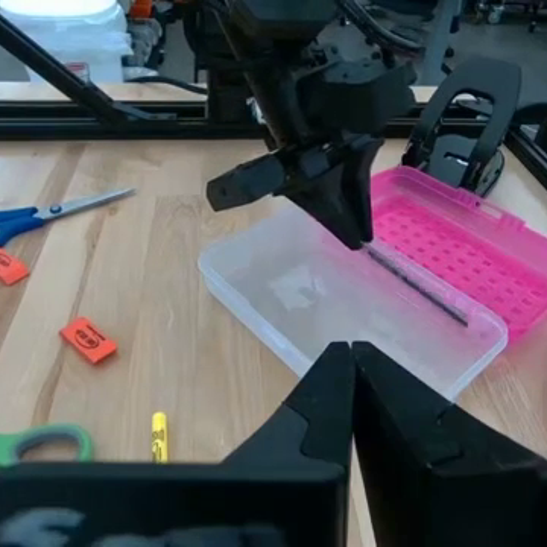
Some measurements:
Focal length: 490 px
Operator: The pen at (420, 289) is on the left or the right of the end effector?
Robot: right
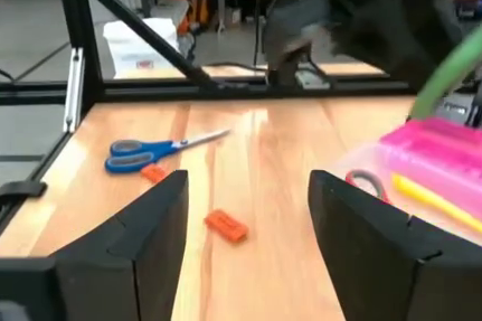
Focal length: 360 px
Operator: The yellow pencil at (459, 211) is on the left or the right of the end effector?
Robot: right
